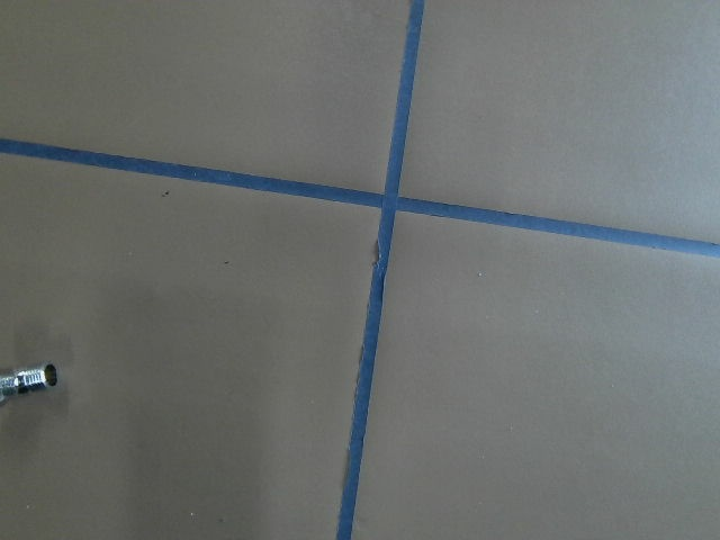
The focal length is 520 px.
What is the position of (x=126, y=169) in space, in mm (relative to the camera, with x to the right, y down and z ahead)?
(-166, -70, 368)

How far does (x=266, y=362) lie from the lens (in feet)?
1.202

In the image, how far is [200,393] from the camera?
1.190 feet

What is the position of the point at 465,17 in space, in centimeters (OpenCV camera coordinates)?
(7.7, -18.7, 38.8)

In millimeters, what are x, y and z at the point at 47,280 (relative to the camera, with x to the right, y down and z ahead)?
(-218, 9, 361)

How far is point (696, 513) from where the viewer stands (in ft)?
1.240

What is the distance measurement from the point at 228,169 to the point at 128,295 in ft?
0.370

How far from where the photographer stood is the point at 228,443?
36.2 centimetres

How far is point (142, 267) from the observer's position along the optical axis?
1.198ft

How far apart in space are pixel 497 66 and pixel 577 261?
15.6 centimetres

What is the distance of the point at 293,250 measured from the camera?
0.372 metres

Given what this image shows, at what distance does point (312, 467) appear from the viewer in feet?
1.195

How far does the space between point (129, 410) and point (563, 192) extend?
0.346m

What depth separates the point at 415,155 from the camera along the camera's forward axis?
14.98 inches

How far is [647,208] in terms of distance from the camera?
38.8 cm

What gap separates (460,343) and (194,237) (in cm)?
20.5

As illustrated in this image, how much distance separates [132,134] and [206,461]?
9.30 inches

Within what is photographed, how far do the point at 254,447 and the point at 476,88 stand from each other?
0.999 feet
